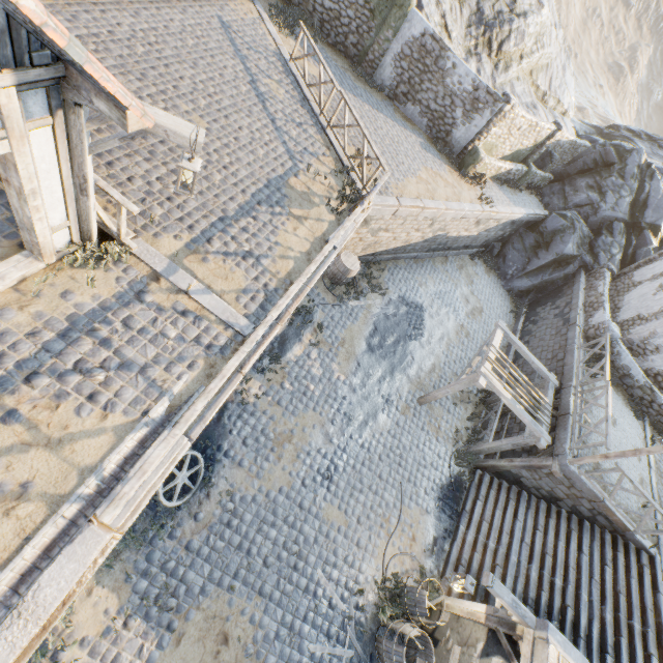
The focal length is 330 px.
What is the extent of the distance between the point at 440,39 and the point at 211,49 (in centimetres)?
973

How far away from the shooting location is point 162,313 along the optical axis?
6.02 meters

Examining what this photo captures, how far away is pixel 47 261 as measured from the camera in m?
5.35

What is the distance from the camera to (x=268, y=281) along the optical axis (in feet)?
24.8

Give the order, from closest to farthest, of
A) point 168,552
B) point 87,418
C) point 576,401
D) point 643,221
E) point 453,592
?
point 87,418, point 168,552, point 453,592, point 576,401, point 643,221

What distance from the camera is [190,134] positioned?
14.0 feet

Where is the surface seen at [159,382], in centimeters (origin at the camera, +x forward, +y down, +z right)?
(548, 85, -285)

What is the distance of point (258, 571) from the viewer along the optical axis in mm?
7773

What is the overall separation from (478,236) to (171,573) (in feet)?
63.3

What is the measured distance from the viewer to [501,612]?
786cm

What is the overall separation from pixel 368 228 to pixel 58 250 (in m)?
9.43

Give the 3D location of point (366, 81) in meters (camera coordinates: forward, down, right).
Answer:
(15.58, -11.76, 1.63)

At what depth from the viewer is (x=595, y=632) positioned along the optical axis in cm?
884

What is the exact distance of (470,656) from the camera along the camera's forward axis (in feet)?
25.6

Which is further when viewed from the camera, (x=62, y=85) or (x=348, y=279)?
(x=348, y=279)

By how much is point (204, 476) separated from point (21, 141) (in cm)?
717

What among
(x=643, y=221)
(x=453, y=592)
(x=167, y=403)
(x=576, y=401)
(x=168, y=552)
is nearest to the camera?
(x=167, y=403)

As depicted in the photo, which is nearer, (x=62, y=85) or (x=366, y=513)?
(x=62, y=85)

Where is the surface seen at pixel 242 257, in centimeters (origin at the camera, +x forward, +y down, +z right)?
(748, -167, -200)

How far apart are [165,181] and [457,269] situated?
15657 mm

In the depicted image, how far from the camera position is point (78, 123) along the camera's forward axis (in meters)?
4.09

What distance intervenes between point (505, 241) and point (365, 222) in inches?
552

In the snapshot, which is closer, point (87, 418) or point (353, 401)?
point (87, 418)
